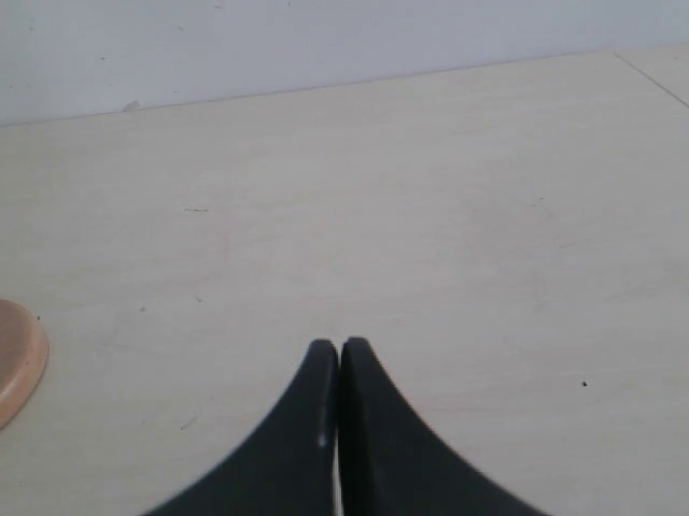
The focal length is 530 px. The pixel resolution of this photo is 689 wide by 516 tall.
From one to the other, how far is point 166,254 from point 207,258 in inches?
1.43

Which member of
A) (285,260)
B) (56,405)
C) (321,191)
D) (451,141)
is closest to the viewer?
(56,405)

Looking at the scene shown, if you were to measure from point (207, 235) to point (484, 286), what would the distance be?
22.3 centimetres

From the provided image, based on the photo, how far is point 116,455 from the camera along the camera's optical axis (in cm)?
28.6

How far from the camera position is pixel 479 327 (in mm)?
328

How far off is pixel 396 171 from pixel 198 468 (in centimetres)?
30.0

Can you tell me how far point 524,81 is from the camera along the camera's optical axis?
0.61 metres

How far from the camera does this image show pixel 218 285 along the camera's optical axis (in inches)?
15.13

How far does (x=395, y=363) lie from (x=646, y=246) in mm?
199

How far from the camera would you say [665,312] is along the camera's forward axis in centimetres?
32.3

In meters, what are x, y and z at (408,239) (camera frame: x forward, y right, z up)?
(0.403, 0.050, -0.002)

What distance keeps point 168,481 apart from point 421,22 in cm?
53.9

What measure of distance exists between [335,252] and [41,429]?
0.21 meters

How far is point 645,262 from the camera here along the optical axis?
14.07 inches

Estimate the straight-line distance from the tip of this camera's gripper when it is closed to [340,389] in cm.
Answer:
2.6

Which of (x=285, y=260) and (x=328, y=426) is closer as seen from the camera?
(x=328, y=426)

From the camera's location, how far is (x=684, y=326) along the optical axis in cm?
31.3

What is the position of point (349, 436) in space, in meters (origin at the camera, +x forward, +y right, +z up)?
(0.091, 0.001, -0.034)

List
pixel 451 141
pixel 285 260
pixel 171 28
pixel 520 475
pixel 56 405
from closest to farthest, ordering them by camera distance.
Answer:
pixel 520 475 → pixel 56 405 → pixel 285 260 → pixel 451 141 → pixel 171 28

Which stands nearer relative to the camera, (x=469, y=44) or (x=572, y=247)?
(x=572, y=247)

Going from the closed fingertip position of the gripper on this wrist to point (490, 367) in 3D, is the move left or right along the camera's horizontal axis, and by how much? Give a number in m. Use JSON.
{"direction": "right", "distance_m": 0.085}

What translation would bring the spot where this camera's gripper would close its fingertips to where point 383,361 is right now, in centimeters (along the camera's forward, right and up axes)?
(19.5, 2.5, -4.3)

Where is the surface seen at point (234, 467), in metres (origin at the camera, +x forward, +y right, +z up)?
(0.069, -0.014, -0.030)

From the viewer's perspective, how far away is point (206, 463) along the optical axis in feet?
0.91

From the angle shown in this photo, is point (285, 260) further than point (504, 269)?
Yes

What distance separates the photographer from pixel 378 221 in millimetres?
424

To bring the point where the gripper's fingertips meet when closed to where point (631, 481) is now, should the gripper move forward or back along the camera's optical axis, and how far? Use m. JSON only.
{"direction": "forward", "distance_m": 0.127}
